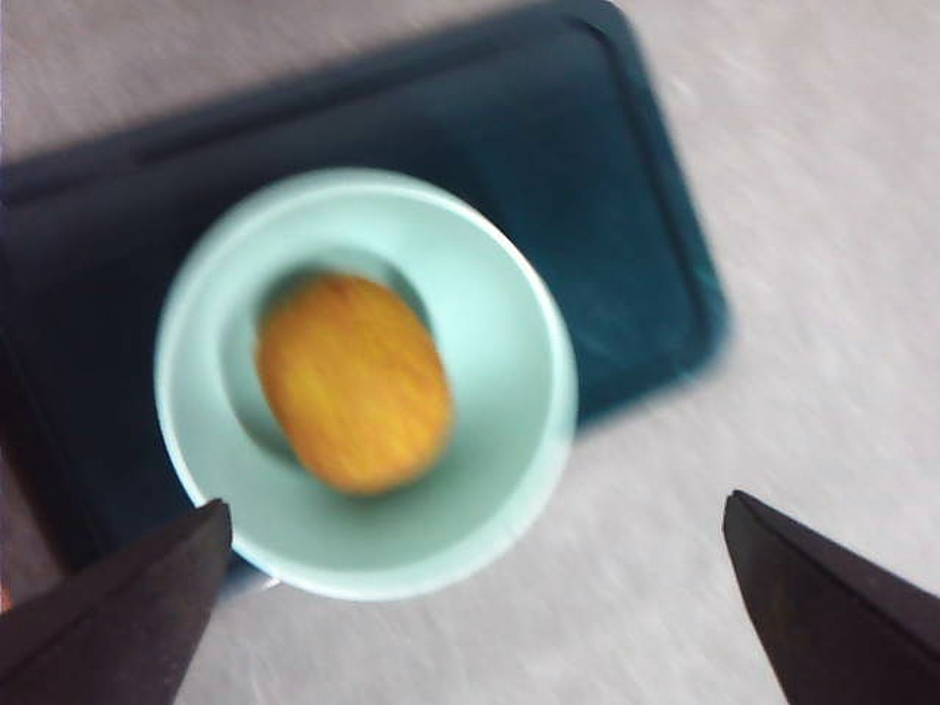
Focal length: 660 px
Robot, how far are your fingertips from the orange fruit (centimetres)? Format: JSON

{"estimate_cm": 10.1}

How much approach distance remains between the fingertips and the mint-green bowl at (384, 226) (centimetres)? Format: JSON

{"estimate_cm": 12.0}

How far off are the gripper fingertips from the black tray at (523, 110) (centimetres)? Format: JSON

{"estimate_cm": 19.3}

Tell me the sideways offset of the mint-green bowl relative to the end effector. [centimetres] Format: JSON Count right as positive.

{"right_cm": -3.4}

